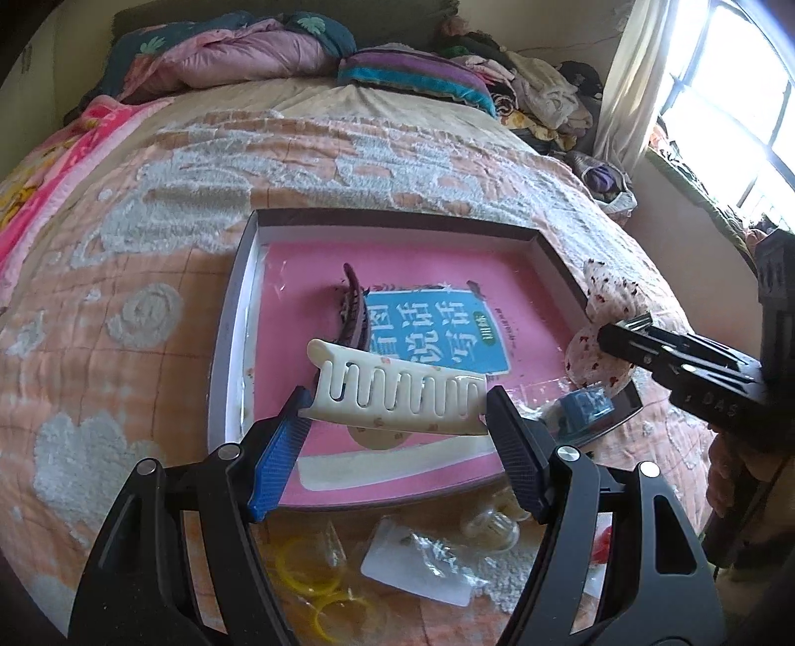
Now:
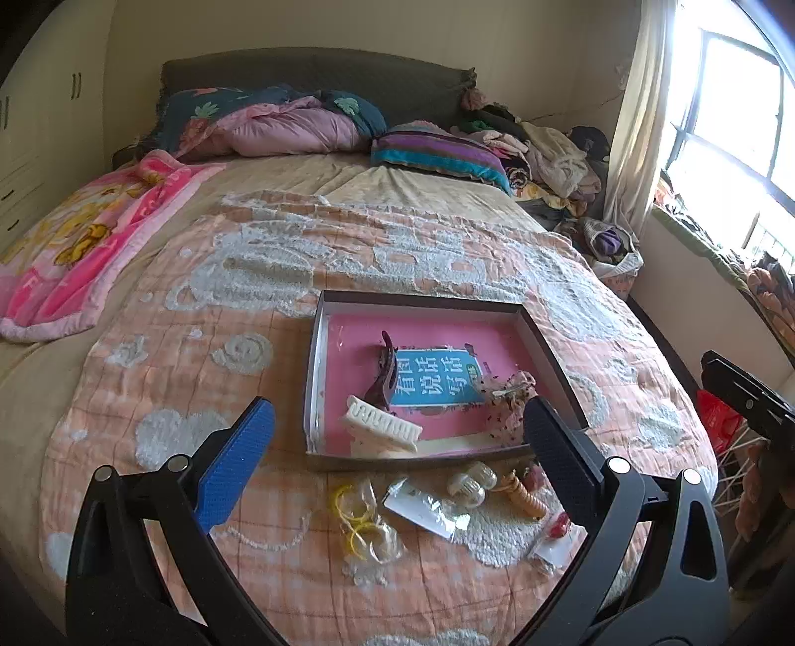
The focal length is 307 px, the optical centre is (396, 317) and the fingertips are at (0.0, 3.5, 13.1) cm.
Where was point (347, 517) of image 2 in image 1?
[304, 589]
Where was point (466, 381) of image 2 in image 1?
[475, 339]
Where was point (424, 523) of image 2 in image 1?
[428, 590]
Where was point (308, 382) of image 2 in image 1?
[220, 351]
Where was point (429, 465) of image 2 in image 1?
[430, 498]
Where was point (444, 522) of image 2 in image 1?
[457, 575]
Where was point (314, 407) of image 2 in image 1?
[234, 396]
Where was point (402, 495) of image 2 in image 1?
[391, 547]
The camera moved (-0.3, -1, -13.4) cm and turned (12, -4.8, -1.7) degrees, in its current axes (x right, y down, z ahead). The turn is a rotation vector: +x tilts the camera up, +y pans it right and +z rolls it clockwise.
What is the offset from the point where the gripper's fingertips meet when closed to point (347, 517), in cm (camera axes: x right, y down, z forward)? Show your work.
Same point in image 1: (304, 589)
Lens distortion: too large to triangulate
Depth ≈ 20.9 cm
Right of the camera ≈ -4.0 cm
Down from the camera ≈ 16.3 cm
From the fingertips = (right, down, depth) - fingertips = (-4.0, 16.3, 20.9) - (0.0, 3.5, 13.1) = (-4.0, 12.8, 7.8) cm
Would closing now pinch that exact spot? no
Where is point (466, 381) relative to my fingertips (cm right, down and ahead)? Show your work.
Same point in image 1: (475, 339)
Lens distortion: small
Without the rotation = (475, 339) rotated by (-12, 4.8, 1.7) degrees = (505, 410)
Parallax in x = 505 - 466 = 39 px
Pixels from centre = 505 - 396 = 109 px
Depth = (focal length · move right - pixels from centre · move ahead) / parallax = (307 · (-0.3) - 109 · (-13.4)) / 39 = (-92.1 - (-1460.6)) / 39 = 1368.5 / 39 = 35.1 cm
Right of the camera ≈ 8.2 cm
Down from the camera ≈ 7.7 cm
From the fingertips = (right, down, depth) - fingertips = (8.2, 7.7, 35.1) - (0.0, 3.5, 13.1) = (8.2, 4.2, 22.0) cm
Would closing now pinch that exact spot? no
